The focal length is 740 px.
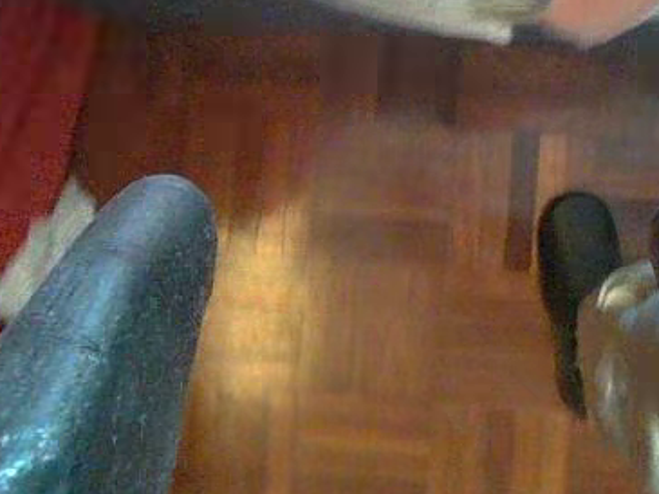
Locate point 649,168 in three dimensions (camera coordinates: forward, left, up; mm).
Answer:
(633, -288, 70)

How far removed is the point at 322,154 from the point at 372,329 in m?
0.170

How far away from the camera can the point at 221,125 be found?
2.260ft

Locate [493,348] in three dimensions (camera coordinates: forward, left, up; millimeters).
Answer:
(672, -152, -93)

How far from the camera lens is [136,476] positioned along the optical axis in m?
0.072

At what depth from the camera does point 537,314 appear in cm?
66.2

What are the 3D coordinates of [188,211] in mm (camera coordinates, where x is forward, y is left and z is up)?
(94, 18, 5)

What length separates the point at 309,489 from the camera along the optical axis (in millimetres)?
713

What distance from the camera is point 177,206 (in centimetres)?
9.3

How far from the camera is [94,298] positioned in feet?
0.231

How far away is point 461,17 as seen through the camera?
41.0 cm

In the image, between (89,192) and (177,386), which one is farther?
(89,192)

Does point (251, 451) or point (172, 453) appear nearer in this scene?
point (172, 453)

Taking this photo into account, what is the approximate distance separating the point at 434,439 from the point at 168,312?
64.1cm

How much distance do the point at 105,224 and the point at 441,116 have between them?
597mm

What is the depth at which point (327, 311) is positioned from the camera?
2.270ft

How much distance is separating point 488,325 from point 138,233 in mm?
615

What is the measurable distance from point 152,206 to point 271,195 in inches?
23.71

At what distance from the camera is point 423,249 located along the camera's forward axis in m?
0.672

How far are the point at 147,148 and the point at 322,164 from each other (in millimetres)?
170

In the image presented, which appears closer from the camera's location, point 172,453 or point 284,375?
point 172,453
